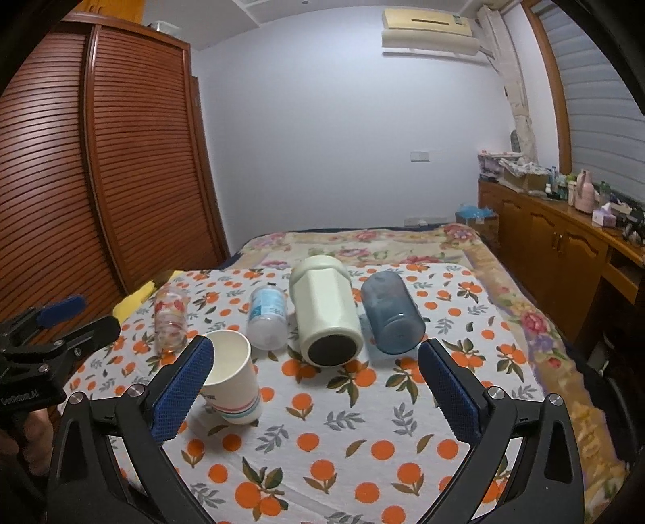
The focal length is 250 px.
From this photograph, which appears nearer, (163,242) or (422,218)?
(163,242)

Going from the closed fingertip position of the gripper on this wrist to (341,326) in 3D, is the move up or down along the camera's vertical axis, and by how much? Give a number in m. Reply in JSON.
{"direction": "down", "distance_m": 0.023}

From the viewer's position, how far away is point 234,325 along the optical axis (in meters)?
0.368

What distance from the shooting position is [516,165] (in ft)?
3.908

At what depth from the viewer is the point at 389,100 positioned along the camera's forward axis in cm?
170.0

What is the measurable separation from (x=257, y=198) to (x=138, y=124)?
1.565m

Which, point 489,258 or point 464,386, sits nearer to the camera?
point 464,386

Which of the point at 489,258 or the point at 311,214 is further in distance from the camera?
the point at 311,214

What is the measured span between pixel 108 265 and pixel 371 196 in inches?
79.43

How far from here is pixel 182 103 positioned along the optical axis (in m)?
1.007

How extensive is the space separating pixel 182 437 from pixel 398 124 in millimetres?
2293

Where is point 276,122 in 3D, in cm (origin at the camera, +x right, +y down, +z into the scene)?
(-35.2, -129.9, 193.3)

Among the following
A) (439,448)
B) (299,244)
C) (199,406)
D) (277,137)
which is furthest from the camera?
(277,137)

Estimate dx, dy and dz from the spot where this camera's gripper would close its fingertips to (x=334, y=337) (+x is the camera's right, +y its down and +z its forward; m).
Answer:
(0.018, 0.035, 0.117)

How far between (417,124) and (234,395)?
7.453ft

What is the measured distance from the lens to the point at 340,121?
1859 mm

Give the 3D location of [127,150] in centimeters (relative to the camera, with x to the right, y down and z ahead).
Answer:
(-77.3, -48.2, 71.6)

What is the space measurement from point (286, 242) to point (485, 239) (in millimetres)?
1397

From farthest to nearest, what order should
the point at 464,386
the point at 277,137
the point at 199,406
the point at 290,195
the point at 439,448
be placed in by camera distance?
the point at 290,195, the point at 277,137, the point at 199,406, the point at 439,448, the point at 464,386

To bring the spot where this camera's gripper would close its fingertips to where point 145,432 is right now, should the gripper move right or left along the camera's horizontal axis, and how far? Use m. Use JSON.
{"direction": "left", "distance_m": 0.046}

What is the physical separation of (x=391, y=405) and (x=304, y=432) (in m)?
0.091

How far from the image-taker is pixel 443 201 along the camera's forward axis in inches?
79.38

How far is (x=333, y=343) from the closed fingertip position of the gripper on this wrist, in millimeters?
129

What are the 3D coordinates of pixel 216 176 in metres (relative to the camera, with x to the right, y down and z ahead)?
(-0.998, -0.911, 2.236)

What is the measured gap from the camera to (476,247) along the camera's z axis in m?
1.039

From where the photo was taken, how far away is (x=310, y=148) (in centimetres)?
200.6

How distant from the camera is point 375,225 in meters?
2.235
